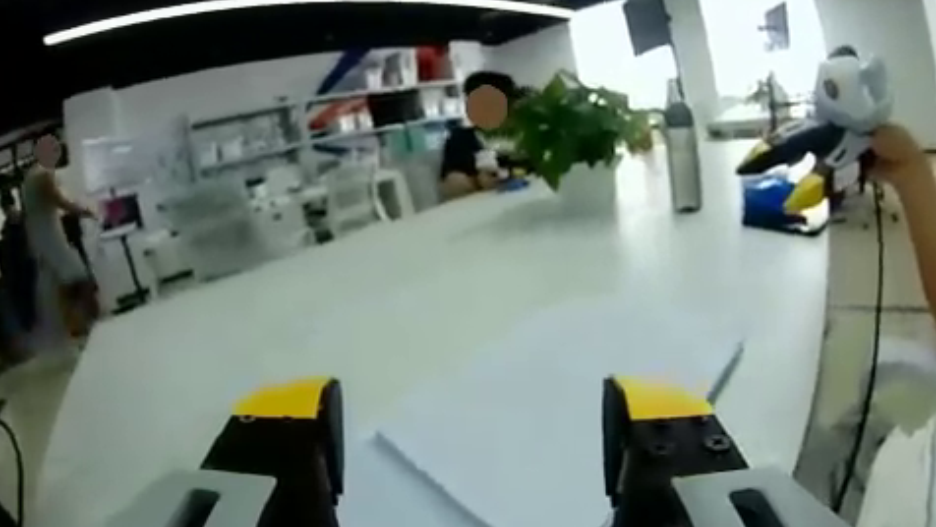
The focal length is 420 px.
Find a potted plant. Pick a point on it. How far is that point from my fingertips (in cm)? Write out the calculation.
Where the fingertips would meet: pixel (459, 369), depth ≈ 12.4 cm
Potted plant: pixel (573, 128), depth ≈ 87.6 cm
Forward = object depth - fingertip depth = 87.6 - 12.4 = 75.2 cm
Right of the fingertips ≈ 23.2 cm
Down from the fingertips ≈ -22.5 cm
Straight-line distance = √(forward² + right² + down²) = √(75.2² + 23.2² + (-22.5)²) = 81.9 cm
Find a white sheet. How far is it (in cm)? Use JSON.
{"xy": [502, 433], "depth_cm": 31.2}
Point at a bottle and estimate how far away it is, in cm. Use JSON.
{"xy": [681, 130], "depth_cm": 78.6}
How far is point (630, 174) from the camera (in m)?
1.387
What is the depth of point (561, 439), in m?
0.290
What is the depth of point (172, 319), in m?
0.742
